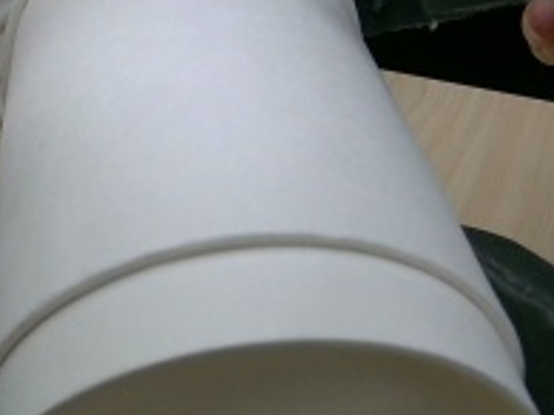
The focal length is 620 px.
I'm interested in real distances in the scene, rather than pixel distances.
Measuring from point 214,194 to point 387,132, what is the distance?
0.030 m

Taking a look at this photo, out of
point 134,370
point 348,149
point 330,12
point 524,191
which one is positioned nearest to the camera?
point 134,370

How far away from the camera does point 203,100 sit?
2.80 inches

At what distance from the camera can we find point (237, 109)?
2.78 inches

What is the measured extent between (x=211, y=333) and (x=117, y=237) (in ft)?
0.048

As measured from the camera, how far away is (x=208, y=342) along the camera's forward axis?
5.2cm

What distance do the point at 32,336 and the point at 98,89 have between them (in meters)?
0.033

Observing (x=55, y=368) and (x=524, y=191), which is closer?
(x=55, y=368)

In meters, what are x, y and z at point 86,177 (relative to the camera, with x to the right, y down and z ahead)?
(-0.021, -0.003, 0.066)

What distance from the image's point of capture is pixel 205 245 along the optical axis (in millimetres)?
57

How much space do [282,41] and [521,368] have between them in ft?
0.161

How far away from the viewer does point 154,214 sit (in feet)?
0.197

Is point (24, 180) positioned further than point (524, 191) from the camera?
No

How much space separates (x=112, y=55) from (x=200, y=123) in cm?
2.0

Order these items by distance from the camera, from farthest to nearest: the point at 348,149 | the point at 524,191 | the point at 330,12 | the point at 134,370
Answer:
the point at 524,191, the point at 330,12, the point at 348,149, the point at 134,370

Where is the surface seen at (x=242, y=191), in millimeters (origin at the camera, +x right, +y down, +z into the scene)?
(-4, -2, 62)

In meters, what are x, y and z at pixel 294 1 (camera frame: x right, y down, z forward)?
(0.002, -0.031, 0.095)

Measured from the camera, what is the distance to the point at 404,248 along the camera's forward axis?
0.065 metres

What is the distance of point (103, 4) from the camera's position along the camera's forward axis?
0.289 feet

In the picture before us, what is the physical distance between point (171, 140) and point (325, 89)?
2.3 cm

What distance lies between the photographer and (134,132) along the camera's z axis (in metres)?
0.069

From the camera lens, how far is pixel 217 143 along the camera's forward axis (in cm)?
6.6

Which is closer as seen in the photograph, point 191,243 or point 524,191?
point 191,243
